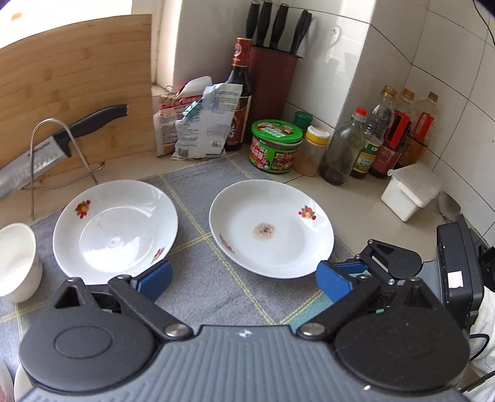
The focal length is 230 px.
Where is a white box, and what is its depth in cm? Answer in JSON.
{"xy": [408, 192], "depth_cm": 39.2}
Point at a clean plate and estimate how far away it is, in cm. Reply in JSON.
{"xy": [114, 232], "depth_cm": 28.5}
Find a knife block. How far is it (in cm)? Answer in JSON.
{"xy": [272, 83], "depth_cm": 43.7}
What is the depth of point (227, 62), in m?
0.449
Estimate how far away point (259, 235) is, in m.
0.334
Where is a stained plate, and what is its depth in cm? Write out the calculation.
Pixel: (272, 228)
Edges: (212, 202), (329, 255)
Span in the image = √((329 - 212)² + (255 - 202)²) = 128 px
Actual span ≈ 17.8 cm
Depth = focal length · actual span / span in the image = 230 · 17.8 / 128 = 32.0 cm
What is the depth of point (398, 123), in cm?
43.7
